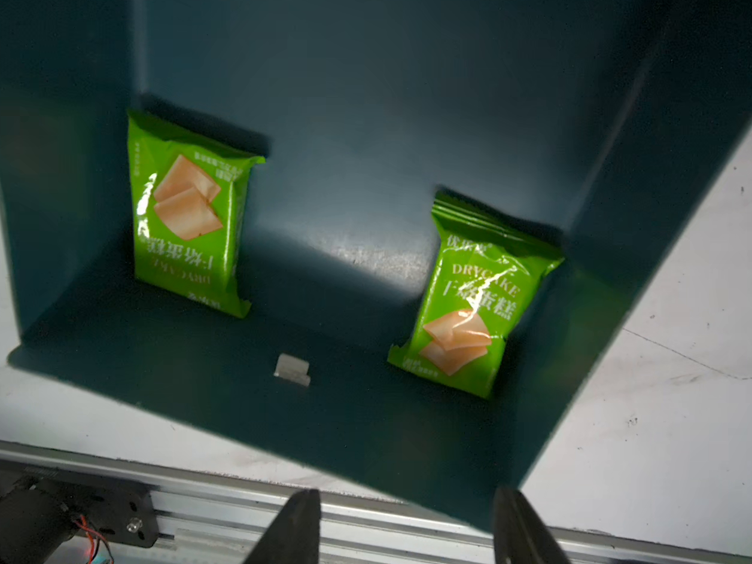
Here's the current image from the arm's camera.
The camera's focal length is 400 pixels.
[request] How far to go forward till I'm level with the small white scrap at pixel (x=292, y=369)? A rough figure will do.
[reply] 10 cm
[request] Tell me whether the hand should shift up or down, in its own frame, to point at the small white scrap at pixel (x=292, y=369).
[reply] Down
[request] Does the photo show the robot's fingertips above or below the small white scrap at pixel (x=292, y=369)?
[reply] Below
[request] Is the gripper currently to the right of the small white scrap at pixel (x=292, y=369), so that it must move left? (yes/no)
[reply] Yes
